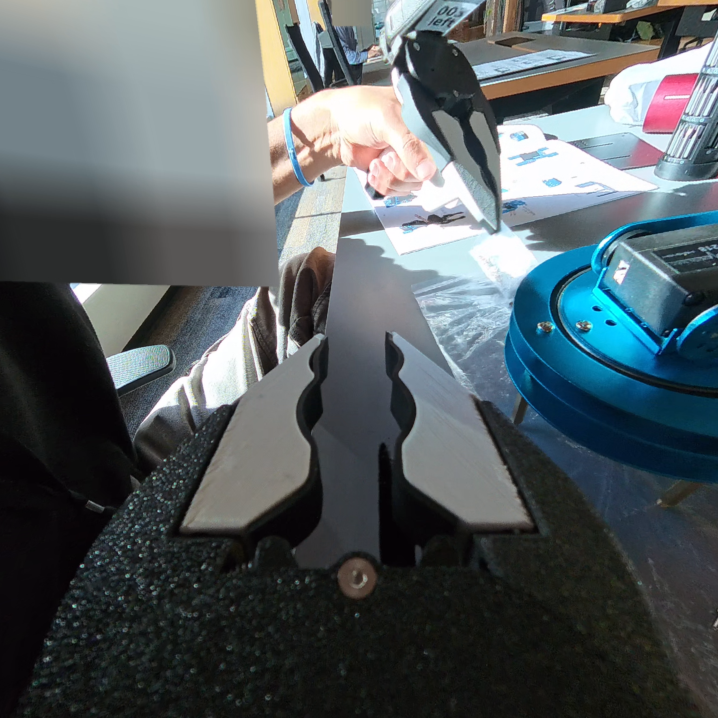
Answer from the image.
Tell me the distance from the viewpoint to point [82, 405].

The range from the camera to point [82, 405] is 273 mm.

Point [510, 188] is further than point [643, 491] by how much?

The camera's distance to point [510, 188] is greater than its distance to point [643, 491] by 263 mm.

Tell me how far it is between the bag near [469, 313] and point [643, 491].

A string stretched from the bag near [469, 313] to point [643, 491] would measure 160 mm.

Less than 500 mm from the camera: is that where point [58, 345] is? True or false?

true

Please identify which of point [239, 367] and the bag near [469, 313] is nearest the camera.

Of the bag near [469, 313] and point [239, 367], the one nearer the lens is the bag near [469, 313].

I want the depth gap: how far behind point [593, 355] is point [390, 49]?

The extra depth of point [390, 49] over point [593, 355] is 154 mm.

